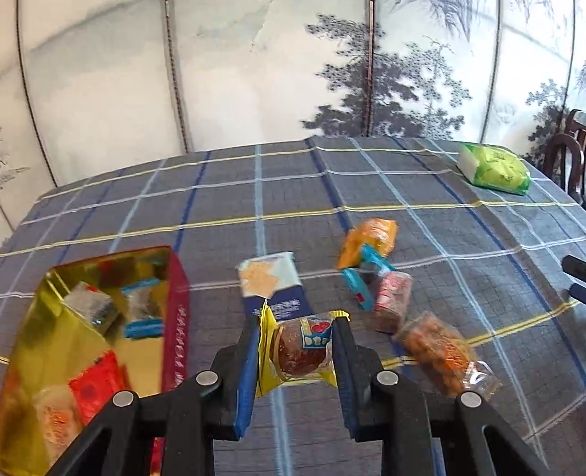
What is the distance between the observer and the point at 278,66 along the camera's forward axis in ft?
1.998

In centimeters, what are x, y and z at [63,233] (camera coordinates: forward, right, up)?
(37.7, -40.4, 1.5)

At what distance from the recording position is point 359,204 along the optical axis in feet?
1.272

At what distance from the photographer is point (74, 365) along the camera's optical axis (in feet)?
0.650

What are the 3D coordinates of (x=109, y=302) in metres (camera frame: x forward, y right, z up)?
(0.232, -0.181, -0.061)

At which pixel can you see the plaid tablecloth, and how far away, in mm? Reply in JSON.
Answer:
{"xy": [460, 234], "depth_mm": 332}

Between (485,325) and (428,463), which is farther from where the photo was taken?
(485,325)

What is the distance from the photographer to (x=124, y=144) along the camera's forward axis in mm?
670

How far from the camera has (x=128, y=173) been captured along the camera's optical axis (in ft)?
1.752

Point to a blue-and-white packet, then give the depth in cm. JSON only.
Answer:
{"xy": [270, 283], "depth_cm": 26.0}

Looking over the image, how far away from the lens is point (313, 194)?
413 mm

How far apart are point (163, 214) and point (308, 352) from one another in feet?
1.150

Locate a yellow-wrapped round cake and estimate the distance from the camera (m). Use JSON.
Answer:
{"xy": [297, 346], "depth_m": 0.116}

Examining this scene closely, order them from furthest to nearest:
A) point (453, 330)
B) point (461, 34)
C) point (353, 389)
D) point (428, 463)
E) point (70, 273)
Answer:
point (461, 34), point (70, 273), point (453, 330), point (353, 389), point (428, 463)

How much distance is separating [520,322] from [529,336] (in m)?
0.019

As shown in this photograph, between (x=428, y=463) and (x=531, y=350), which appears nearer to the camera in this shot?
(x=428, y=463)

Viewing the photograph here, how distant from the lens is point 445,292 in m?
0.259

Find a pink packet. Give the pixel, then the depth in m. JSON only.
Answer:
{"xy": [392, 301], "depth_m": 0.218}

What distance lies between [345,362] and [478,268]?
0.929 feet

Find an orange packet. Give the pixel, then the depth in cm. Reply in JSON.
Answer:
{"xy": [369, 236], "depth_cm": 27.9}

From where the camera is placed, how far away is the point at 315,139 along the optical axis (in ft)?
1.935

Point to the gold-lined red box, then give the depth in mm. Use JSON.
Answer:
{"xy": [174, 313], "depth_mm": 208}

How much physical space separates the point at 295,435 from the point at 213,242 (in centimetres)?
23.7
